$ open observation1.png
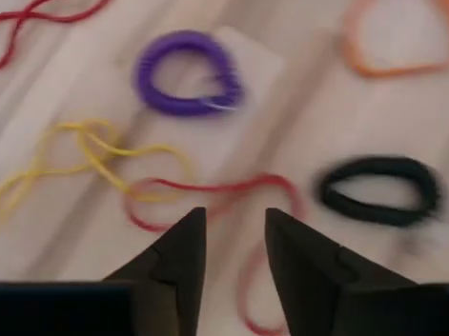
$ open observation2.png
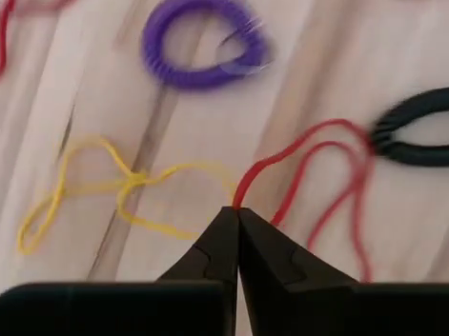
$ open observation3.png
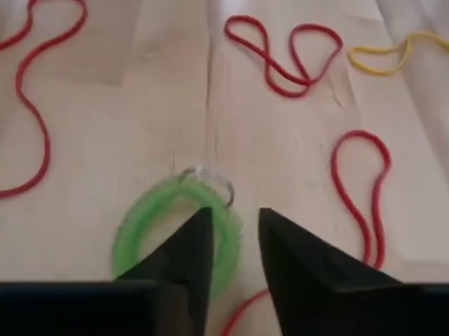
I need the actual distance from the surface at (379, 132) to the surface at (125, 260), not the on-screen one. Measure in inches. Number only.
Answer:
6.1
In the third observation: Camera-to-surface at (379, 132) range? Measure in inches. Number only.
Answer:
7.2
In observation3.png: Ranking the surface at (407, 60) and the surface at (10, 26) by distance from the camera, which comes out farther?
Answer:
surface at (407, 60)
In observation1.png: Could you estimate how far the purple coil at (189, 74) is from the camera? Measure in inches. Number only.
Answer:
6.3
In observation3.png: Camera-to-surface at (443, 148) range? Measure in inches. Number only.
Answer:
7.3
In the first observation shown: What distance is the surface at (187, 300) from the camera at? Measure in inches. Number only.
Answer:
2.8
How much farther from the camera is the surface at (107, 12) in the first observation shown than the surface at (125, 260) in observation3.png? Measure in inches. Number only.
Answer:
1.9
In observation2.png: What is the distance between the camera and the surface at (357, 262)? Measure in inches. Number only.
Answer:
5.6
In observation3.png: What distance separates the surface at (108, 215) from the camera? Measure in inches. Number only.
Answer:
5.0
